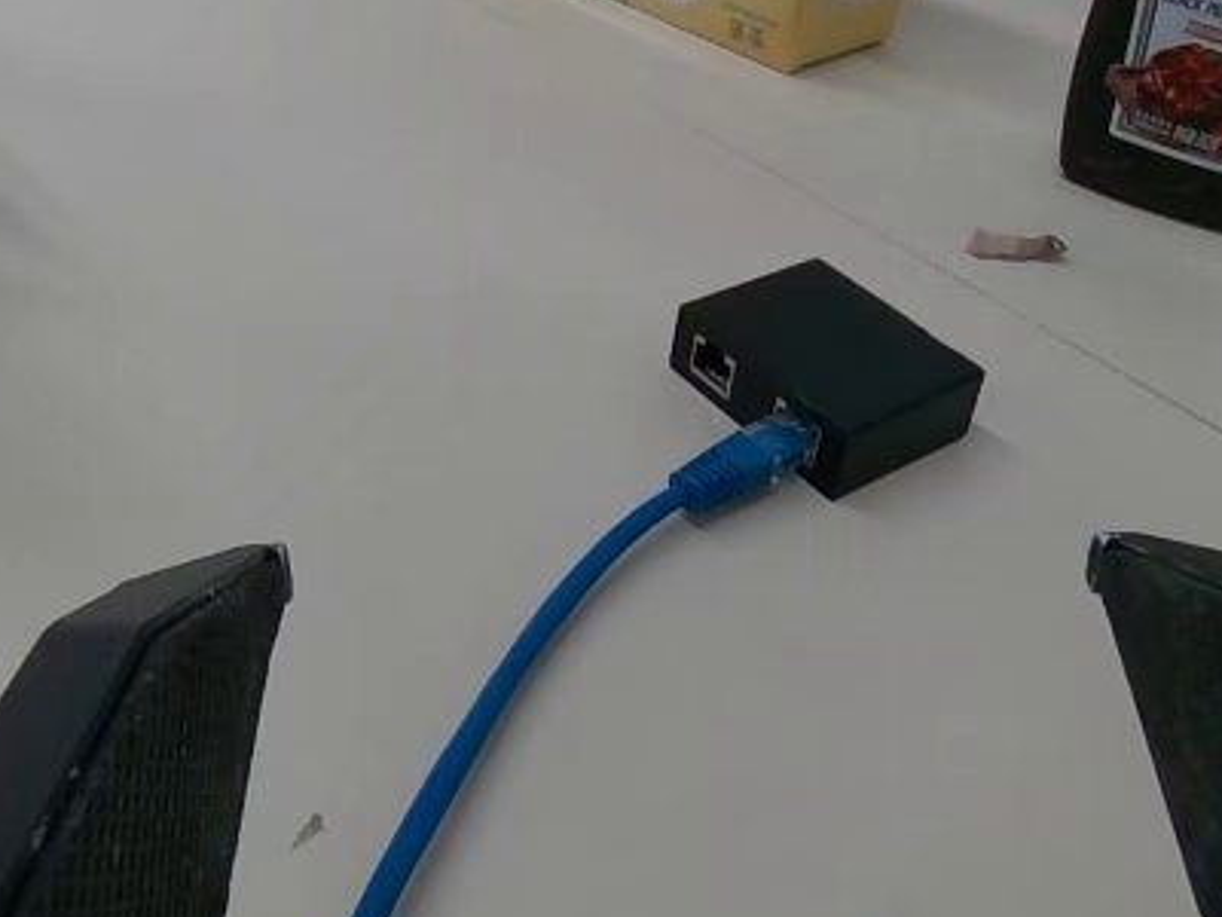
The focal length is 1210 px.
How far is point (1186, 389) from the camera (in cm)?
30.0
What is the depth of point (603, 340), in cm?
29.3
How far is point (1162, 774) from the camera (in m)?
0.093
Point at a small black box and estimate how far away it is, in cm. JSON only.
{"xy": [801, 346], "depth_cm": 26.6}
